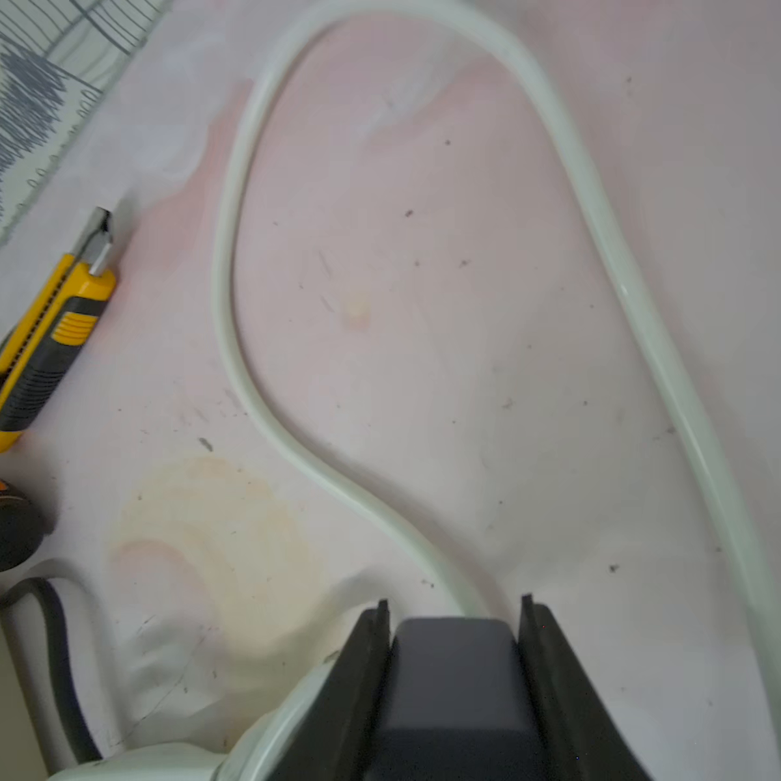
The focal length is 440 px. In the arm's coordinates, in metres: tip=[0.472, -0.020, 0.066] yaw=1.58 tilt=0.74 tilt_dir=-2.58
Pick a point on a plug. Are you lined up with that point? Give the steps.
Plug: at (455, 675)
Going straight down, the gripper lands at: (451, 631)
Gap right in the image ≈ 0.007 m
Gap up in the image ≈ -0.001 m
Image right, in the arm's axes = (cos(yaw), sin(yaw)) = (cos(1.58), sin(1.58)) = (-0.009, 1.000)
Image up, in the arm's axes = (-sin(yaw), cos(yaw)) = (-1.000, -0.009)
Move = gap right × image right + gap up × image up = 0.007 × (-0.009, 1.000) + (-0.001) × (-1.000, -0.009) = (0.001, 0.007) m
New position = tip + move = (0.472, -0.020) + (0.001, 0.007) = (0.473, -0.013) m
Length of the move = √(0.001² + 0.007²) = 0.007 m
Lined up (within 0.02 m)? 0.007 < 0.02, so yes
